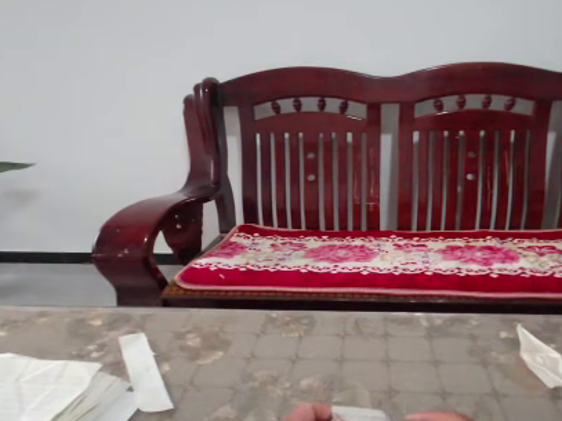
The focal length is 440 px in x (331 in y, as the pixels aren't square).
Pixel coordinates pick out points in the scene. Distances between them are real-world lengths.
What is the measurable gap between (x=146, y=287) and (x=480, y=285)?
0.738 metres

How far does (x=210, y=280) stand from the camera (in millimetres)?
1015

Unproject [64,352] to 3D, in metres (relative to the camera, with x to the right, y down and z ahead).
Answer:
(-0.282, 0.249, 0.598)

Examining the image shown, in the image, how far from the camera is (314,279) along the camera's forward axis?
96.8cm

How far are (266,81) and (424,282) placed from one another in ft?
3.143

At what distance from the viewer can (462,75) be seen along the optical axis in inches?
49.35

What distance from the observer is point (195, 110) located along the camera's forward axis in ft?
4.539

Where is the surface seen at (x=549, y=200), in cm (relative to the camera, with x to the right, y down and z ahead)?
(83.8, -4.5, 126.8)

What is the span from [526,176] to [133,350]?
4.065 ft

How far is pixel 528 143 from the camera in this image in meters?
1.270

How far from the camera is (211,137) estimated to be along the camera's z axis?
1405mm

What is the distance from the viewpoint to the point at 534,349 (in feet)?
1.550

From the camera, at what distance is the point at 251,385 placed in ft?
1.600

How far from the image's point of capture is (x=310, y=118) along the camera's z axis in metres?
1.347

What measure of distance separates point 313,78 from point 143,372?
1.178 meters

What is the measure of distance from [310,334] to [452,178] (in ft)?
3.177

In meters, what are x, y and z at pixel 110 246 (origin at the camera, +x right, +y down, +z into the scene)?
(-0.363, 0.106, 0.992)
